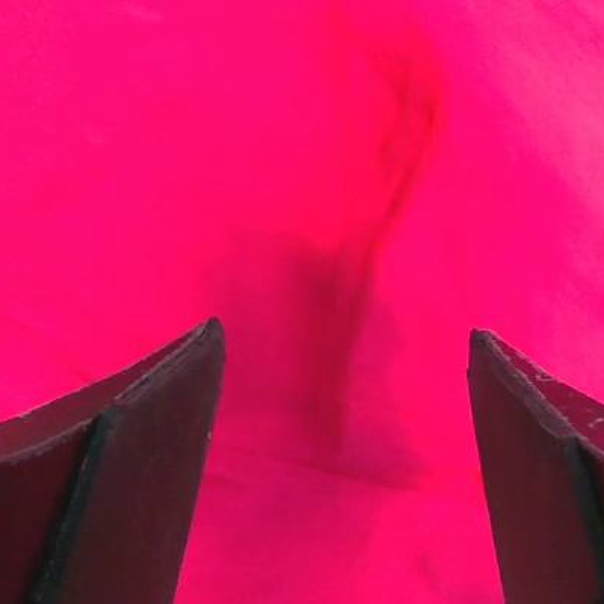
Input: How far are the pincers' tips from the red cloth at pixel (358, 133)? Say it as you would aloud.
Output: ten centimetres
